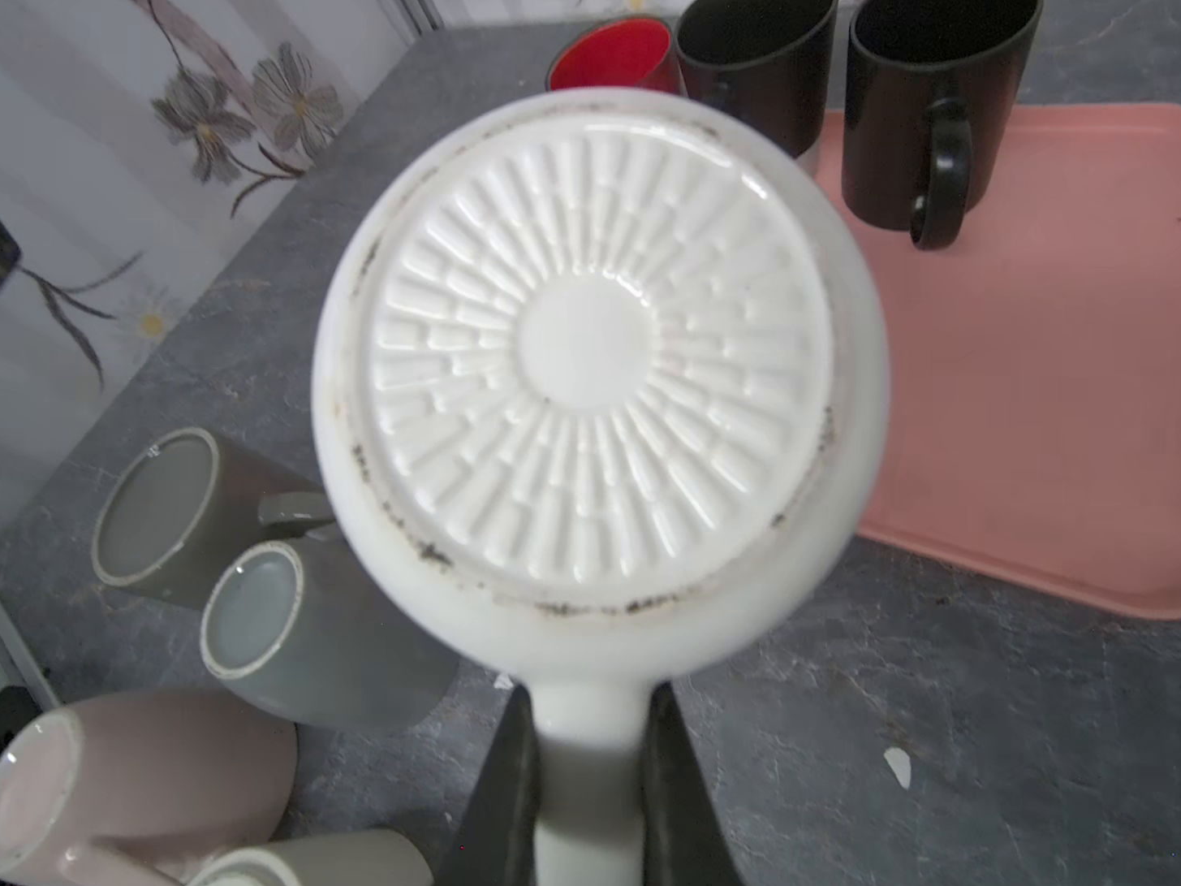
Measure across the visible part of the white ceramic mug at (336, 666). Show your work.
Physical span ≈ 11.2 cm
Endpoints: (236, 560), (396, 729)
Span in pixels = √((396 - 236)² + (729 - 560)²) = 233 px
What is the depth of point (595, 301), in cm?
8.3
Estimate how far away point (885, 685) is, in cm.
23.1
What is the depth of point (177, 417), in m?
0.489
